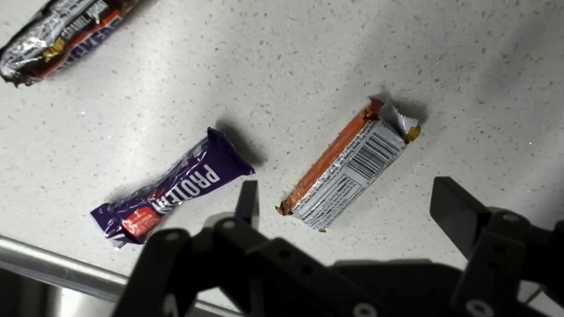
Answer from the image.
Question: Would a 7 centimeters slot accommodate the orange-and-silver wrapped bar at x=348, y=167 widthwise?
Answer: yes

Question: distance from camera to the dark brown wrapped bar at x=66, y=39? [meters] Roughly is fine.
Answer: approximately 0.20 meters

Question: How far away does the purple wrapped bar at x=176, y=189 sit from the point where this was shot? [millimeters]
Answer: approximately 242 millimeters

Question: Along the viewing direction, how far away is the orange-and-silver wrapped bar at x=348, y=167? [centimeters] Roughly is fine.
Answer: approximately 23 centimeters

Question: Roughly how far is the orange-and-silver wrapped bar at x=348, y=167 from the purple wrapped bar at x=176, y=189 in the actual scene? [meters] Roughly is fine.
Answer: approximately 0.13 meters

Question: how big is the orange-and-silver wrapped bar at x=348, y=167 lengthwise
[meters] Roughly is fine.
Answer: approximately 0.11 meters

